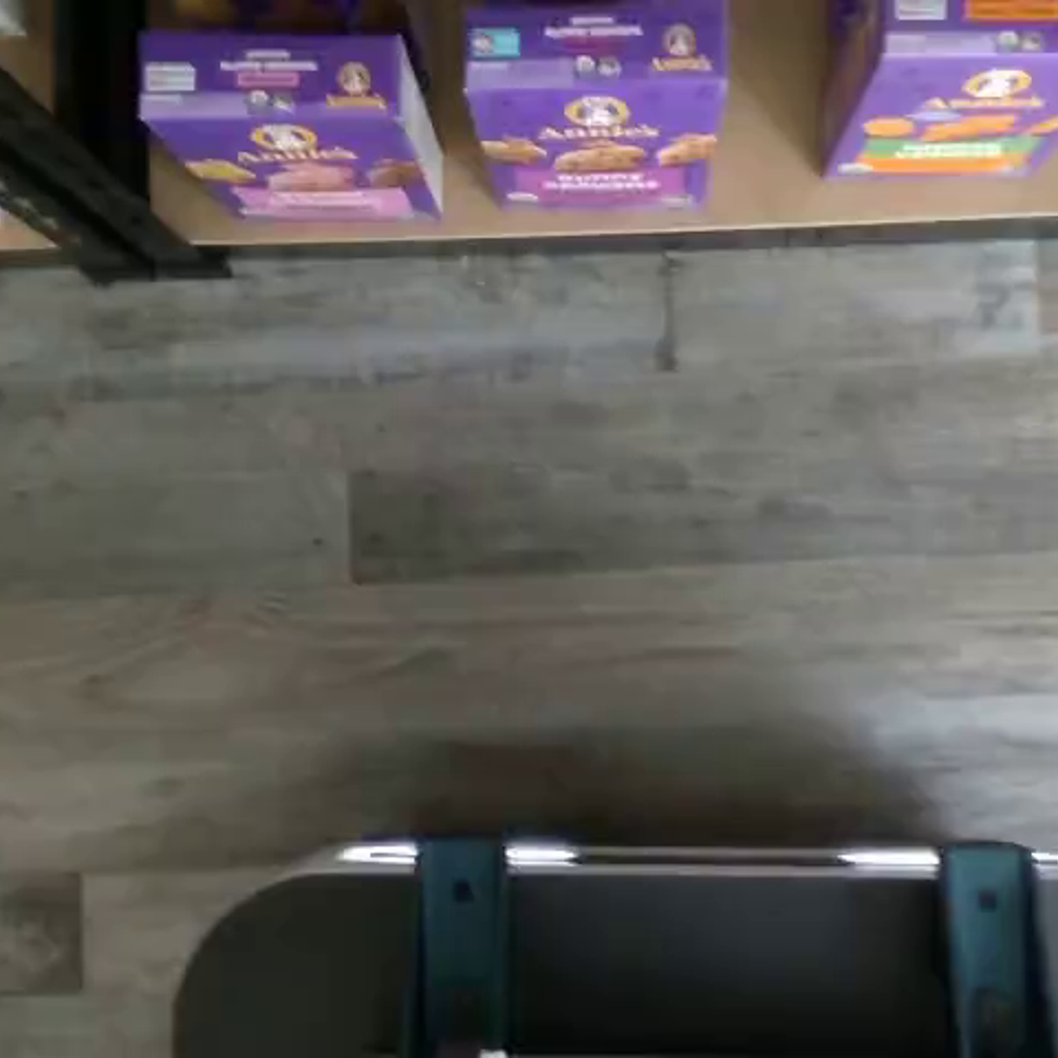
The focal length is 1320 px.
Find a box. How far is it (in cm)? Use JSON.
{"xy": [596, 98], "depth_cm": 71.6}
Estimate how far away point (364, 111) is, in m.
0.702
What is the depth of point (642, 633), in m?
0.948
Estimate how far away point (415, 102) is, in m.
0.766
